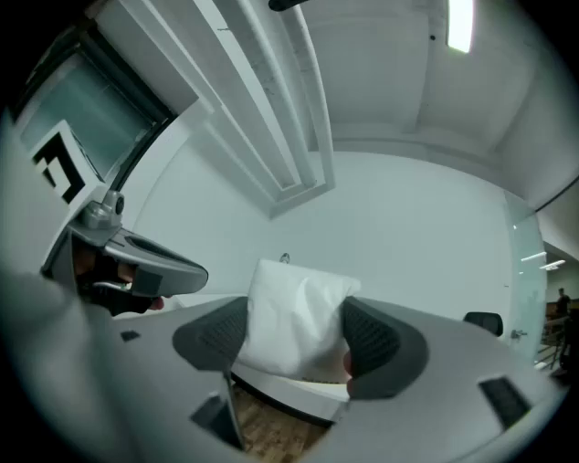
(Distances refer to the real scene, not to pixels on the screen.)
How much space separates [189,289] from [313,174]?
1.251 m

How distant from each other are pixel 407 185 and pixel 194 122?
157.6 cm

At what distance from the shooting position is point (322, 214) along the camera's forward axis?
1141 mm

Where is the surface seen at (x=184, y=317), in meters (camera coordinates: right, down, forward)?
(-0.049, 0.040, 0.049)

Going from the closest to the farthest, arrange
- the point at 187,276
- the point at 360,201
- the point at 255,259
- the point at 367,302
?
the point at 367,302
the point at 187,276
the point at 360,201
the point at 255,259

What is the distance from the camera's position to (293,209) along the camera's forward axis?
1.265 meters

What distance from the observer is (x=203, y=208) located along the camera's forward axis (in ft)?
2.309

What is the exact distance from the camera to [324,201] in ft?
3.870

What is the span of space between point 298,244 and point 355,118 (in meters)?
2.045

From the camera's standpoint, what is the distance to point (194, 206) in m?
0.653

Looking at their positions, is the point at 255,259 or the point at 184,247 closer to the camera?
the point at 184,247

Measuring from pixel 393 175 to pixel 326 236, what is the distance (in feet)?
2.799

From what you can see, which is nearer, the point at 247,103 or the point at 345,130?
the point at 247,103

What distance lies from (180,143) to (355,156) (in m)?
1.479

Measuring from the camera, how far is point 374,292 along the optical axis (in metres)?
0.790

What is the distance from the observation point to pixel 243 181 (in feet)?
3.094

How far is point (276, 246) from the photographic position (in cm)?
118.4

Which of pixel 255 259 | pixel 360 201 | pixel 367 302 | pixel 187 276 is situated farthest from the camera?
pixel 255 259

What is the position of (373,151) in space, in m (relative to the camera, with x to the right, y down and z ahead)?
(0.945, -0.910, 1.283)

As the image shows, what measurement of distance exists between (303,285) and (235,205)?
0.934m

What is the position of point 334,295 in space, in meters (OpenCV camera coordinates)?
(0.032, 0.046, 0.091)

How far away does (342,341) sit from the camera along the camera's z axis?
7.8 centimetres

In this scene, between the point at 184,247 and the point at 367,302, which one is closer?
the point at 367,302
